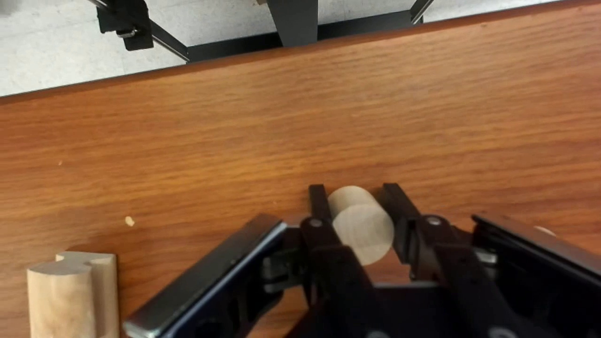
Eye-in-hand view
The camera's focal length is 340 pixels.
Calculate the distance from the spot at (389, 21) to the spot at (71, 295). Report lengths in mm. 823 millimetres
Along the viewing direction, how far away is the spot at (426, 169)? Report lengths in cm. 17.9 centimetres
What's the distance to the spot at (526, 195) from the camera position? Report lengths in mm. 177 millimetres
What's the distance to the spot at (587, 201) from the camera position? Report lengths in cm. 17.6 centimetres
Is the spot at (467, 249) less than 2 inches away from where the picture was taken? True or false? false
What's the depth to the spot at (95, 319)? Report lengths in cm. 17.9 centimetres
